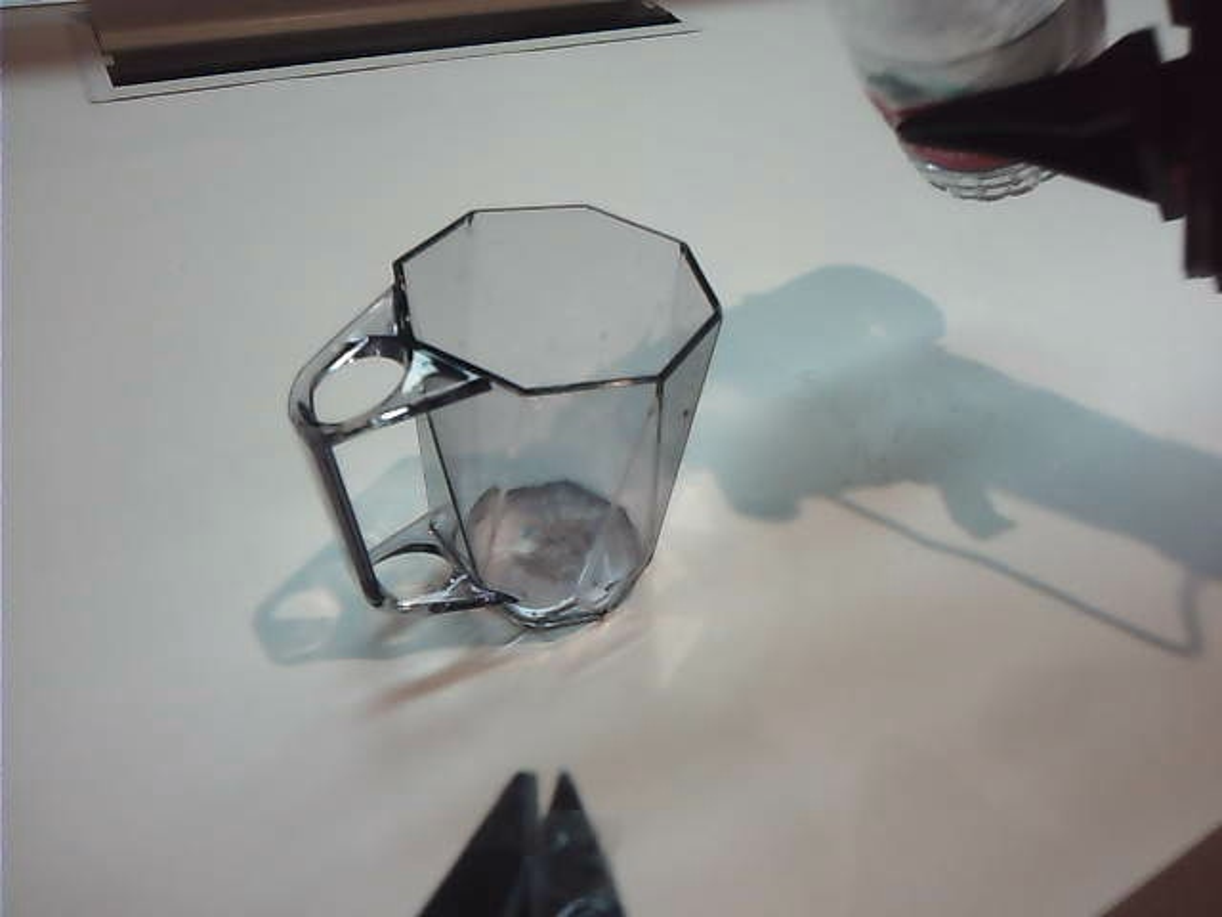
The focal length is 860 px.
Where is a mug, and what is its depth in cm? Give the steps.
Location: (548, 333)
Edge pixels: (431, 611), (550, 206)
Apparent size = √((550 - 431)² + (611 - 206)²) = 422 px
Physical size ≈ 12.2 cm
Distance = focal length × physical size / apparent size = 860 × 12.2 / 422 = 24.9 cm
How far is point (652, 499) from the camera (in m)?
0.243
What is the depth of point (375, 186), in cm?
43.2
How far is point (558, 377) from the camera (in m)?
0.265
